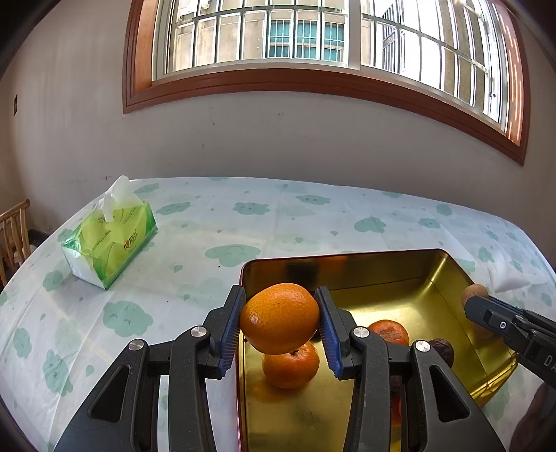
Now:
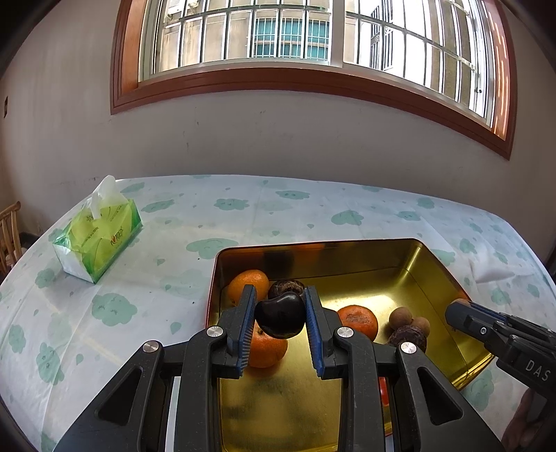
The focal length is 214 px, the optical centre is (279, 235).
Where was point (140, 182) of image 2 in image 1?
[154, 183]
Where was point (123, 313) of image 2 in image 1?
[138, 323]
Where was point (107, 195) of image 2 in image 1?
[121, 197]
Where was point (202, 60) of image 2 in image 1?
[216, 60]
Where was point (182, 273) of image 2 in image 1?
[201, 282]
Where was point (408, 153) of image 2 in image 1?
[427, 158]
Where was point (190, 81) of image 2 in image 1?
[204, 81]
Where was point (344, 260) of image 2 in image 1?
[373, 271]
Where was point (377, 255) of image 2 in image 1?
[405, 266]
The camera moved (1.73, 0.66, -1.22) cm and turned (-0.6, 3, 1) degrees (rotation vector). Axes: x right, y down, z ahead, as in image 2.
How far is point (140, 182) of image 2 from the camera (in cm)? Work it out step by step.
Match in image 1: (154, 183)
Lens distortion: too large to triangulate
Estimated depth ≈ 46.4 cm
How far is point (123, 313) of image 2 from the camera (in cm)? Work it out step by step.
Match in image 1: (138, 323)
Lens distortion: too large to triangulate
Estimated depth ≈ 17.2 cm
